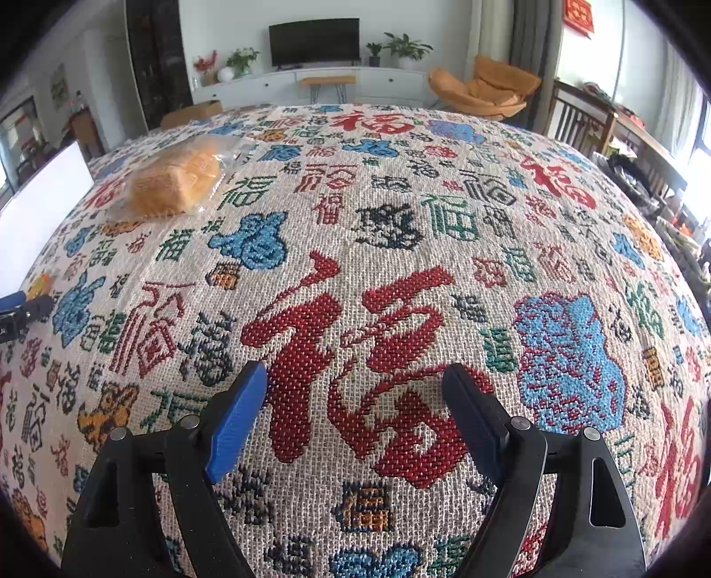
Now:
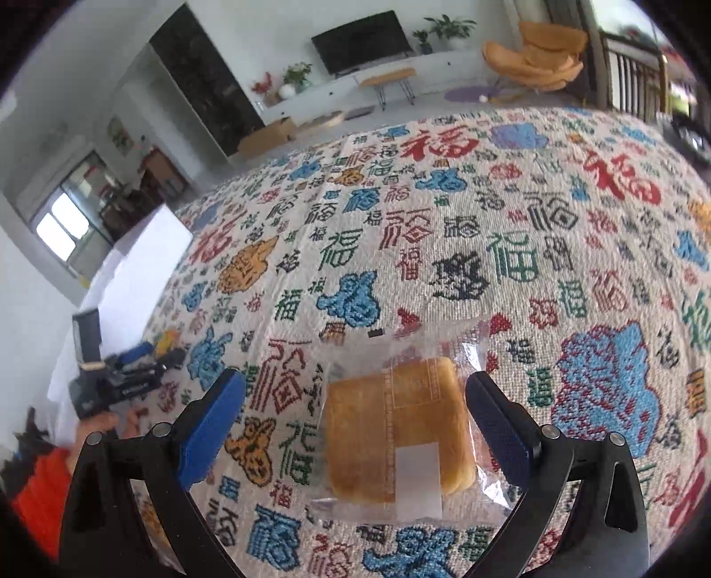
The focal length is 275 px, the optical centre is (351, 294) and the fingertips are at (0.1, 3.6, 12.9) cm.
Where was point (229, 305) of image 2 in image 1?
[110, 247]
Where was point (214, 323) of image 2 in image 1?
[89, 268]
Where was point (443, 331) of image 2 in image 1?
[369, 279]
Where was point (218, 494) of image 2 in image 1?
[73, 492]
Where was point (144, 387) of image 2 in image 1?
[2, 334]
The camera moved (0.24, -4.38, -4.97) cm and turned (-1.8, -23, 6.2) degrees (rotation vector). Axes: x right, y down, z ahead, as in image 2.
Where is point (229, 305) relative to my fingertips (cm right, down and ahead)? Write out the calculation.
In image 1: (110, 247)
Lens distortion: too large to triangulate
Depth ≈ 30.7 cm
Right of the camera ≈ -14.7 cm
Down from the camera ≈ 1.3 cm
From the fingertips = (right, down, depth) - fingertips = (-14.7, 1.3, 30.7) - (0.1, 3.6, 12.9) = (-14.8, -2.3, 17.8) cm
Between the fingers? no
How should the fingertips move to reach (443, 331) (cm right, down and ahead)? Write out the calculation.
In image 1: (369, 279)
Lens distortion: small
With the camera's turn undone = (369, 279) rotated by (1.8, 23, -6.2) degrees = (487, 259)
Parallax in y = 259 - 331 = -72 px
Pixels from centre = 259 - 294 = -35 px
Depth = (focal length · move down - pixels from centre · move ahead) / parallax = (275 · (-4.38) - (-35) · (-4.97)) / (-72) = (-1204.5 - 173.95) / (-72) = -1378.45 / (-72) = 19.1 cm
Right of the camera ≈ 6.6 cm
Down from the camera ≈ 2.7 cm
From the fingertips = (right, down, depth) - fingertips = (6.6, 2.7, 19.1) - (0.1, 3.6, 12.9) = (6.5, -0.9, 6.2) cm
Between the fingers? no
